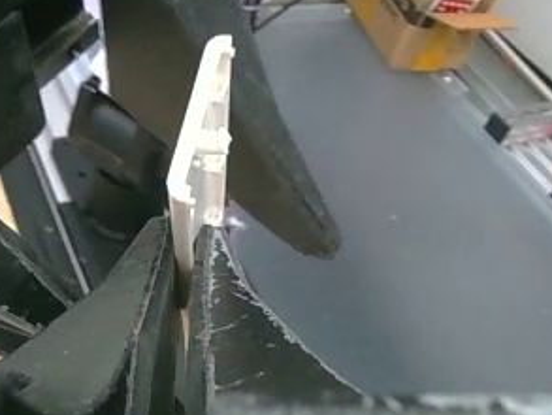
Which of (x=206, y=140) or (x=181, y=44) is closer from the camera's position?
(x=206, y=140)

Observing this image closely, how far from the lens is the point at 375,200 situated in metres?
0.732

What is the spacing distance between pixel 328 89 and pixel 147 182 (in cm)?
36.9

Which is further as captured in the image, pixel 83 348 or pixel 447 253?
pixel 447 253

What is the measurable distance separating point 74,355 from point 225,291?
0.090 ft

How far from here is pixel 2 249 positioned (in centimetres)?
13.0

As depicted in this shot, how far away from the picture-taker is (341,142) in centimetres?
78.0

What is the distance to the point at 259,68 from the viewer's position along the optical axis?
0.530ft

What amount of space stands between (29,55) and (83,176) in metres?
0.468

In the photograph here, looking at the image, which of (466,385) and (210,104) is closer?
(210,104)

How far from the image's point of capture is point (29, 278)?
0.442 feet

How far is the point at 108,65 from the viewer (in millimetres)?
182

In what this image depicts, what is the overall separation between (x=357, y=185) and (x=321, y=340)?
19.7 centimetres

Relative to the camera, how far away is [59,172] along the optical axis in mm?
633

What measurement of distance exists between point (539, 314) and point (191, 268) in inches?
24.89

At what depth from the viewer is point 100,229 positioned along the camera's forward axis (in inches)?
23.54

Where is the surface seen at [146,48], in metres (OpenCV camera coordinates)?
(-0.030, -0.036, 0.163)

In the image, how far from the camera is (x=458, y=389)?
605 millimetres

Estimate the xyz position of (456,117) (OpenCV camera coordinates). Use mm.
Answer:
(213, -108, 881)

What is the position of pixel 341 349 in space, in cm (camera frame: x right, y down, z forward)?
(5.0, 10.9, 59.5)

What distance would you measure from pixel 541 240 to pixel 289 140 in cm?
65.9

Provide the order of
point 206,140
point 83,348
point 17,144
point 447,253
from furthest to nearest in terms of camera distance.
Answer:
1. point 447,253
2. point 17,144
3. point 206,140
4. point 83,348

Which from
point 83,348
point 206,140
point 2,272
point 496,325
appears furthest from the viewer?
point 496,325
